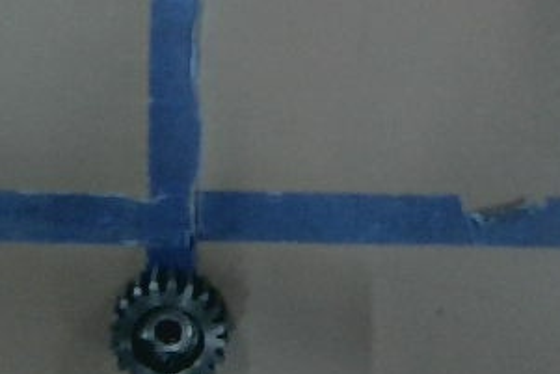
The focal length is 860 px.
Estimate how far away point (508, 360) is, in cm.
16.9
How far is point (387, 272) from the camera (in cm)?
16.7
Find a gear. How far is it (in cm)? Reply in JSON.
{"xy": [170, 330], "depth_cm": 16.2}
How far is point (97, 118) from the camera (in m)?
0.163
